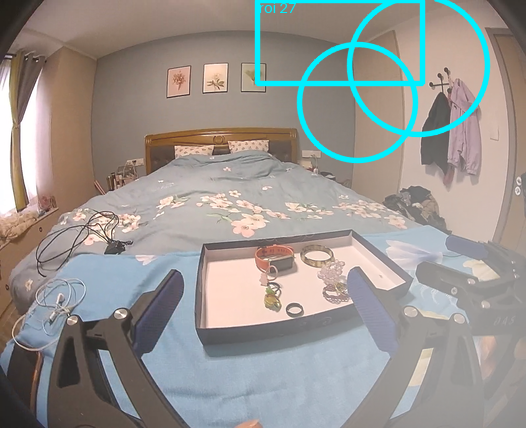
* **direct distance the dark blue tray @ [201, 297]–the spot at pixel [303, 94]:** 8.4 feet.
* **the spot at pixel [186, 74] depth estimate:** 6.1 feet.
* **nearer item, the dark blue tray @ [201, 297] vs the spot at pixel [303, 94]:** The dark blue tray @ [201, 297].
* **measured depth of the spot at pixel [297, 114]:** 7.4 feet.
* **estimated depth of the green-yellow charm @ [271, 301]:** 0.8 feet.
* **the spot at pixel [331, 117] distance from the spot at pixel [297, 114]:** 1.6 feet.
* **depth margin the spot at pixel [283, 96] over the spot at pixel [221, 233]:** 5.2 feet.
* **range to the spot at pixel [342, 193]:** 3.8 feet.
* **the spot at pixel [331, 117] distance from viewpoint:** 7.6 feet.
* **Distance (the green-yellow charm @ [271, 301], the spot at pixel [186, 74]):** 8.4 feet.
